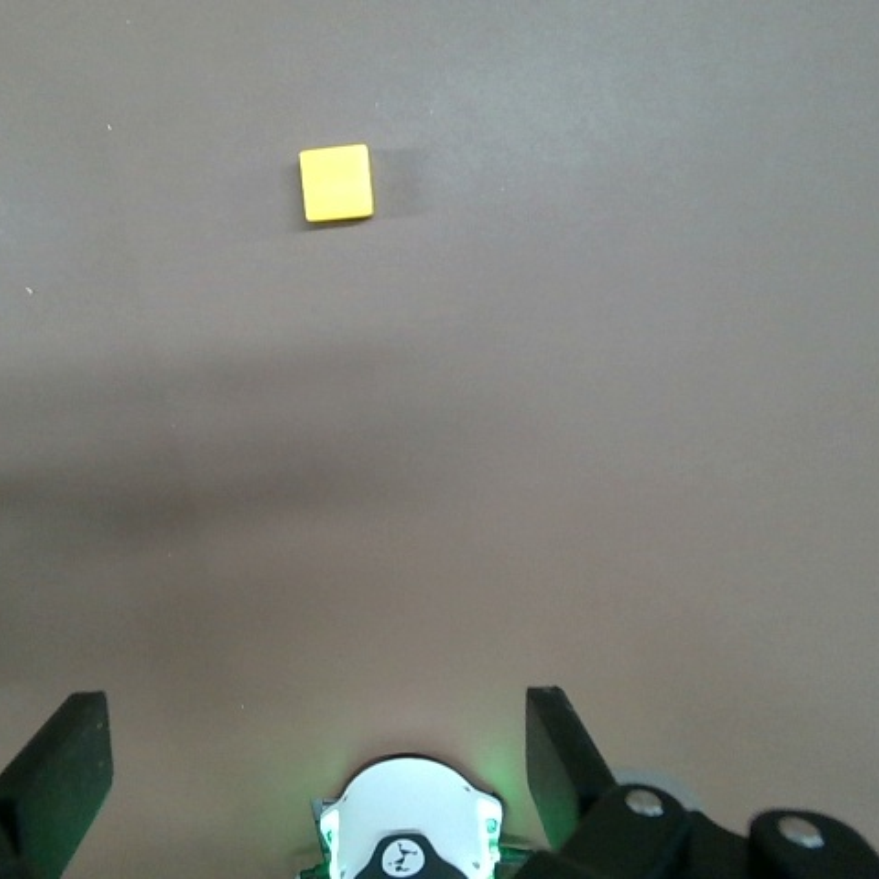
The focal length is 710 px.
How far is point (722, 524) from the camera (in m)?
0.63
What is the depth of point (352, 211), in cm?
53.4
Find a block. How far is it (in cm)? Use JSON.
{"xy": [334, 185], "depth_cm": 52.7}
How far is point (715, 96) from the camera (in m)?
0.53
